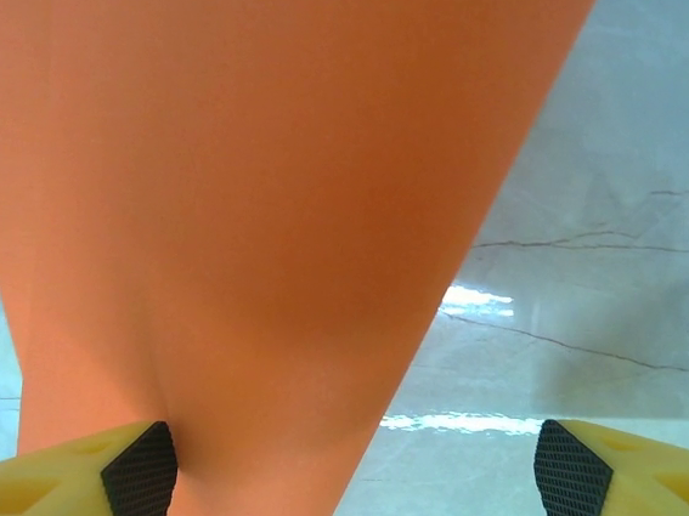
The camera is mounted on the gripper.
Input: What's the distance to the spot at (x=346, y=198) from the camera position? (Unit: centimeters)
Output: approx. 7.6 centimetres
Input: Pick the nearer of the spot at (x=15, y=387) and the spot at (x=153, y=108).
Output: the spot at (x=153, y=108)
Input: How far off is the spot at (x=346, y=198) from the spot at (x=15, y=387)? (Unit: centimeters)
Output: approx. 11.3 centimetres
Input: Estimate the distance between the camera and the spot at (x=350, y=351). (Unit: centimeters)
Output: approx. 8.9 centimetres
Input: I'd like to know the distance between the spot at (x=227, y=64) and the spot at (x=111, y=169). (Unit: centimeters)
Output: approx. 2.9 centimetres
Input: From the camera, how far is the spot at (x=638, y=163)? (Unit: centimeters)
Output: approx. 7.2 centimetres
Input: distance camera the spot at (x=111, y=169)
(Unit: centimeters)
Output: approx. 8.2 centimetres
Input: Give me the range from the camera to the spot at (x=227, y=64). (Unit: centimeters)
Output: approx. 7.0 centimetres
